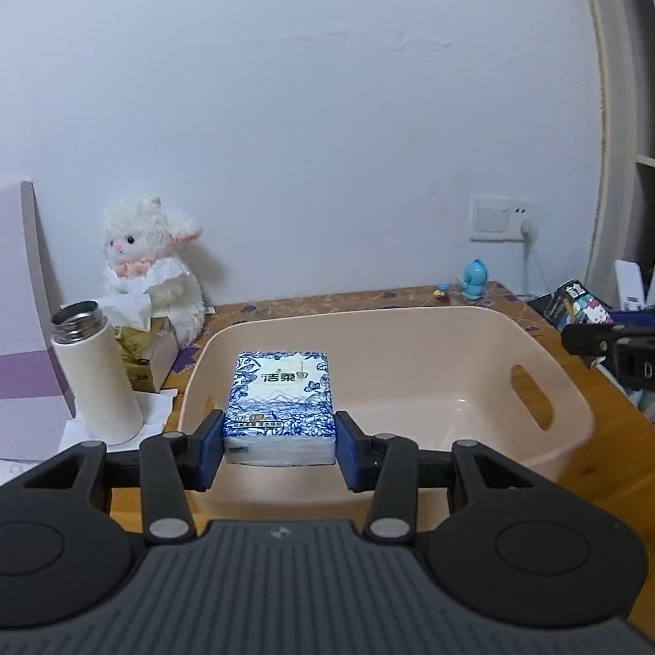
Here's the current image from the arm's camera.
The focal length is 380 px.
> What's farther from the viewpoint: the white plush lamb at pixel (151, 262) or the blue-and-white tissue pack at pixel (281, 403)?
Farther: the white plush lamb
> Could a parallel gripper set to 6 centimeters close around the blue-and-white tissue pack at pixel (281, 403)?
Yep
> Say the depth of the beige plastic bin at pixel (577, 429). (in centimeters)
The depth is 20.6 centimeters.
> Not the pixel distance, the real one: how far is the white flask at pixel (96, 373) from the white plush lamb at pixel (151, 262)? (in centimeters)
Close to 22.2 centimeters.
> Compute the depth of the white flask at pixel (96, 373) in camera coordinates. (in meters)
The camera is 0.336 meters from the white flask at pixel (96, 373).
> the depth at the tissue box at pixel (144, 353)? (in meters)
Somewhere near 0.441 meters.
